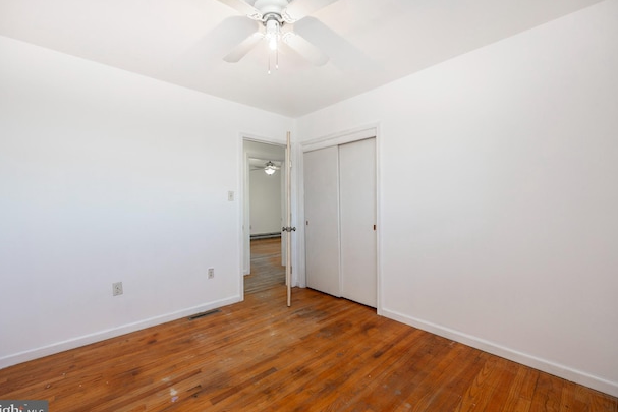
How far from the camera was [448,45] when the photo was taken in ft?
7.08

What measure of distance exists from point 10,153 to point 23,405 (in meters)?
1.78

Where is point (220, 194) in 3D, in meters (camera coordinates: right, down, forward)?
(-1.07, -0.13, 3.16)

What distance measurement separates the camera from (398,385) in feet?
5.97

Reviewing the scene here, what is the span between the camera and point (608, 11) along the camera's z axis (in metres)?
1.73

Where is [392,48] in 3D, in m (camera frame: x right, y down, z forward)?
(0.67, -1.28, 2.17)

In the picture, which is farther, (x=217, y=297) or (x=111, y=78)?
(x=217, y=297)

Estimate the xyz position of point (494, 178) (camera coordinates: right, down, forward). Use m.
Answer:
(1.49, -0.22, 2.17)

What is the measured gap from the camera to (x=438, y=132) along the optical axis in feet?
8.13

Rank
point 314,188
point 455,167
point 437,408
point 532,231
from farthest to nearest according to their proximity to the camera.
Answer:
1. point 314,188
2. point 455,167
3. point 532,231
4. point 437,408

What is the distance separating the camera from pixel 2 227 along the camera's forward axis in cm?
197

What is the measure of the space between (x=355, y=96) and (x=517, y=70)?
4.99 ft

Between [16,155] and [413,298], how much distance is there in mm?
3641

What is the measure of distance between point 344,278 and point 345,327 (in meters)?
0.80

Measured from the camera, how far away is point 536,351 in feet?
6.57

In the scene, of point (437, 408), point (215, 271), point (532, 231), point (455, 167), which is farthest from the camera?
point (215, 271)

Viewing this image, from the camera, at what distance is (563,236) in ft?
6.22

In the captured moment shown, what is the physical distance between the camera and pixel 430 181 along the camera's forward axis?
2546mm

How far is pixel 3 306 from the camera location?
1977 mm

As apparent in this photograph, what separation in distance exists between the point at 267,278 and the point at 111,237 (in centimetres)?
241

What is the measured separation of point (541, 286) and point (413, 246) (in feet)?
3.17

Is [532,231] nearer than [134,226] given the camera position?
Yes

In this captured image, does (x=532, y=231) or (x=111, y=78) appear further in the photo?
(x=111, y=78)
